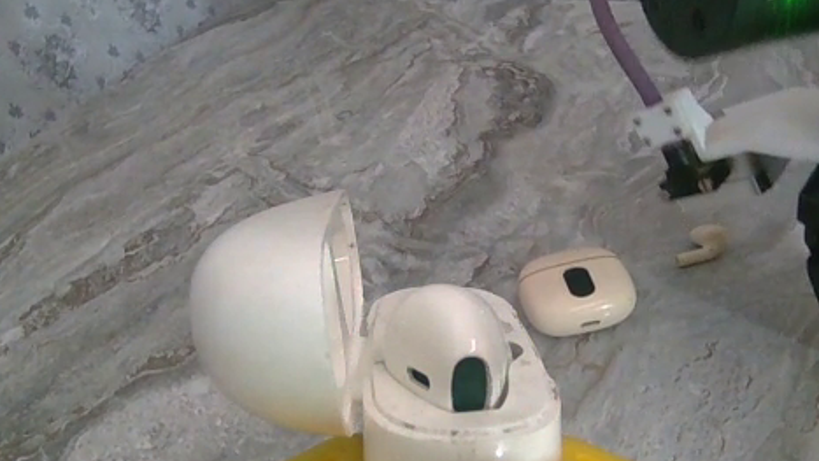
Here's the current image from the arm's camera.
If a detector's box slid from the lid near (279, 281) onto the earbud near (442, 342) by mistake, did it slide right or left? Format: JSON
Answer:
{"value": "right"}
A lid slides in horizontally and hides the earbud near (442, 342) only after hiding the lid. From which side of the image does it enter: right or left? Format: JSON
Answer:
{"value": "left"}
